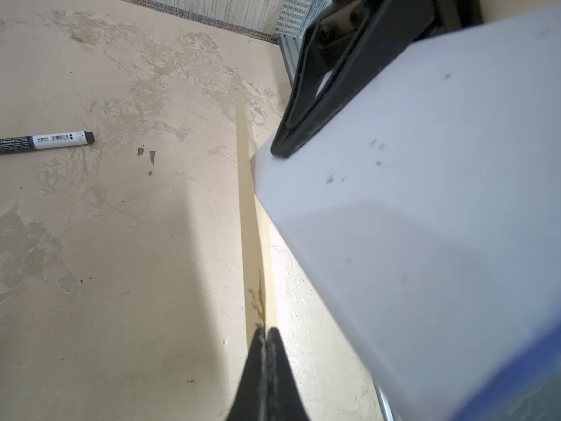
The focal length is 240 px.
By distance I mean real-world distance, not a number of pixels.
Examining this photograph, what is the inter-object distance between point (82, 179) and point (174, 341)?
0.222m

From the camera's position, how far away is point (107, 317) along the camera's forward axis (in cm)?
24.8

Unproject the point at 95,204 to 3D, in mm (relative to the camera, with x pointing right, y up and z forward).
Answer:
(-233, 7, 284)

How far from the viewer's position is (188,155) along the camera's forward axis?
0.360 meters

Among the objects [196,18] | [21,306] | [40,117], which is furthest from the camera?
[196,18]

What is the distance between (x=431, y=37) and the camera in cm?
9.6

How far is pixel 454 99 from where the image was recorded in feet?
0.226

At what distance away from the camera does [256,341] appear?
3.28 inches

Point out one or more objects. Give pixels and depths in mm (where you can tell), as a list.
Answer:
- letter paper (452, 226)
- black marker (15, 144): 265 mm

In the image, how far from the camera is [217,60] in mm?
469

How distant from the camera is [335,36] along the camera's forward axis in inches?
4.83

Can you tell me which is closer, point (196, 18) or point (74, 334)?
point (74, 334)

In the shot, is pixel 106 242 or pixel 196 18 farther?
pixel 196 18

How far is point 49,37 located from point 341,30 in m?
0.486

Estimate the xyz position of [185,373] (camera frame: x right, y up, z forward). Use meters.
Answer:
(-0.105, -0.167, 0.258)

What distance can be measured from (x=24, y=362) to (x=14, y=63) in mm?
373

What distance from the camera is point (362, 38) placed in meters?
0.091

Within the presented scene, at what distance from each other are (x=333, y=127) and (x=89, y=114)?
383 mm
